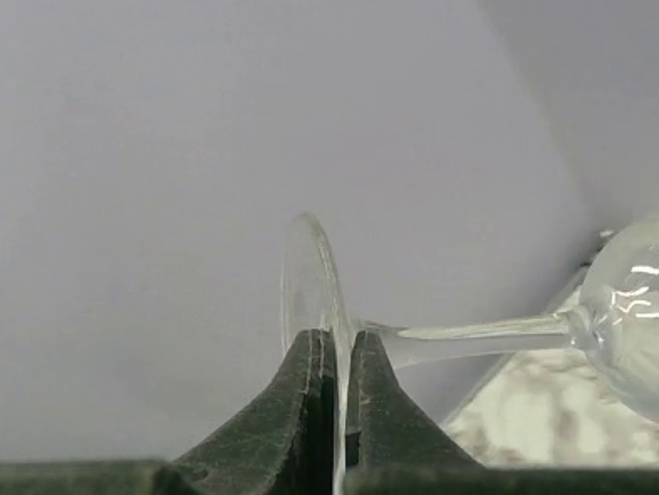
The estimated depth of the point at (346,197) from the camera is 730 mm.
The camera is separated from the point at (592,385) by 718 mm.
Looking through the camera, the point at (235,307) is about 702 mm away.
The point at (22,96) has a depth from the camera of 574 mm.
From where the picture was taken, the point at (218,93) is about 647 mm away.
